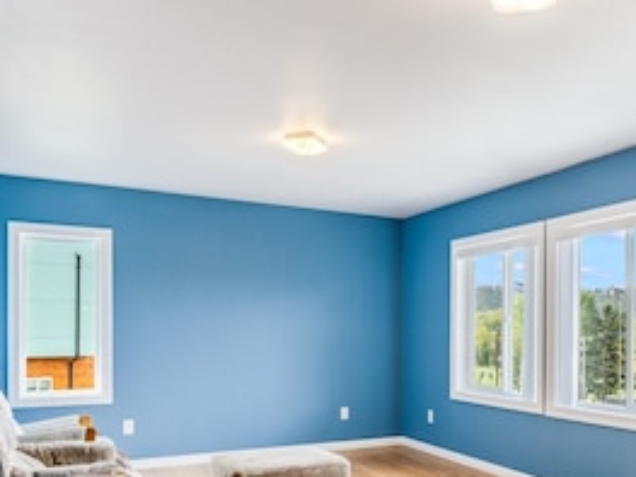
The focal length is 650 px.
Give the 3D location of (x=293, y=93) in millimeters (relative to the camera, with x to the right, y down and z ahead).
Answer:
(-86, -723, 3627)

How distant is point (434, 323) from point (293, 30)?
3953 mm

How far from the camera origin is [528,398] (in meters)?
4.86

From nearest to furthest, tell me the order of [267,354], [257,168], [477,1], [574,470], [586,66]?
[477,1] < [586,66] < [574,470] < [257,168] < [267,354]

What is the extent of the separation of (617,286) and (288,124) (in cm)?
238

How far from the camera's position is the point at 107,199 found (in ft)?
20.0

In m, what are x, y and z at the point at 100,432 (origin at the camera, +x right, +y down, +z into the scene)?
(-1.78, 1.66, 5.72)

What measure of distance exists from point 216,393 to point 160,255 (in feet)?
4.35

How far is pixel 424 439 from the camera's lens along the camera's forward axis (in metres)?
6.28

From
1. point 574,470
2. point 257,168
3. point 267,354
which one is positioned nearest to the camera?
point 574,470

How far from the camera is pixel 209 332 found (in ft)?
20.3

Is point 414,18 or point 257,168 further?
point 257,168

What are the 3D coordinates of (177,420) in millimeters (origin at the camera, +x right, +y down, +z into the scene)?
(-1209, 1649, 5960)

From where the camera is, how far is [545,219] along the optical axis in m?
4.86

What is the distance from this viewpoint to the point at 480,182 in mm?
5309

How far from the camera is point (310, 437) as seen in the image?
6390 millimetres

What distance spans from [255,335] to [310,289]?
72cm

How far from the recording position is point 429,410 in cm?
623

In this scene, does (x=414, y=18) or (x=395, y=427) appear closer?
(x=414, y=18)

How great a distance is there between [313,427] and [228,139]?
3172mm

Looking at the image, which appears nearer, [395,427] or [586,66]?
[586,66]

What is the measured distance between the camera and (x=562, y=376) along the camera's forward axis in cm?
452

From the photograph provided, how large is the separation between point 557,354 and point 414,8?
2.94m
